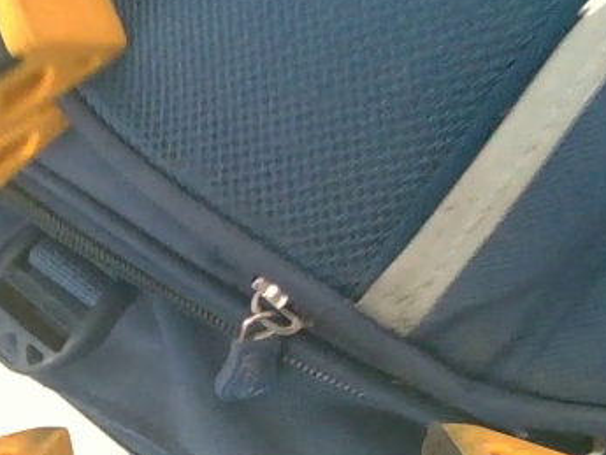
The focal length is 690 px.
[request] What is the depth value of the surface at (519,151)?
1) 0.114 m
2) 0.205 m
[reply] 1) 0.114 m
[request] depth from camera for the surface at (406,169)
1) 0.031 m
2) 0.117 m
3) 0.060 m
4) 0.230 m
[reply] 2) 0.117 m
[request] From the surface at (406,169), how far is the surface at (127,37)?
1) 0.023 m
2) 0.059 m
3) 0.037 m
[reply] 2) 0.059 m
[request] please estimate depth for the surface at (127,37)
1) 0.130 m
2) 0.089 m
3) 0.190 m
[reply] 1) 0.130 m
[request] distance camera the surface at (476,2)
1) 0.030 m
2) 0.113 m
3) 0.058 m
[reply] 2) 0.113 m
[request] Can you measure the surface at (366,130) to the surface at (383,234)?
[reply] 0.018 m
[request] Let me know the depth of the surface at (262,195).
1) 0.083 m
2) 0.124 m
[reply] 2) 0.124 m
